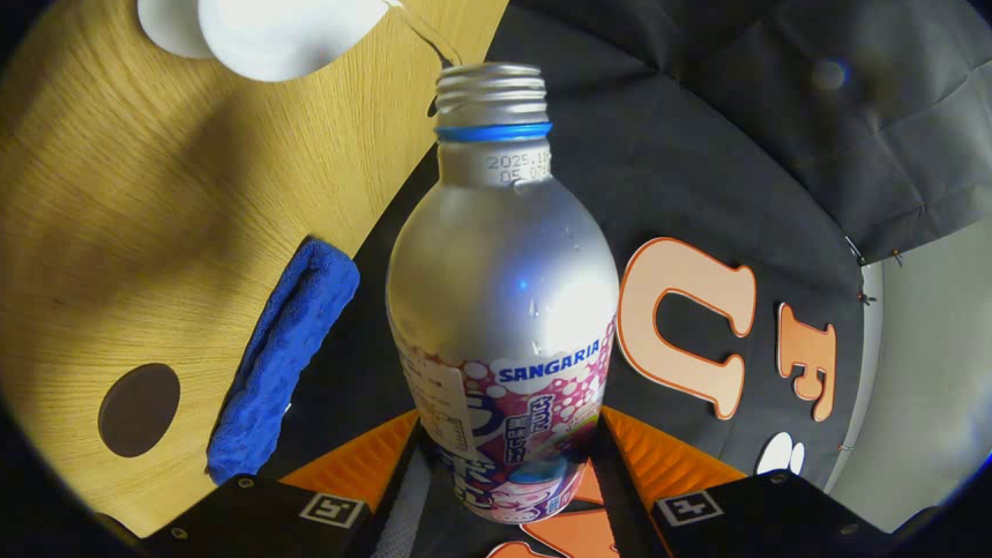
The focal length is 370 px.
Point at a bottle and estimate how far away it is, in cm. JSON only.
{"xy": [501, 284], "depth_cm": 7.3}
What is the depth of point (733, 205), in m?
0.726
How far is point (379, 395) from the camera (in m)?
0.438
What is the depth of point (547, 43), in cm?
74.8
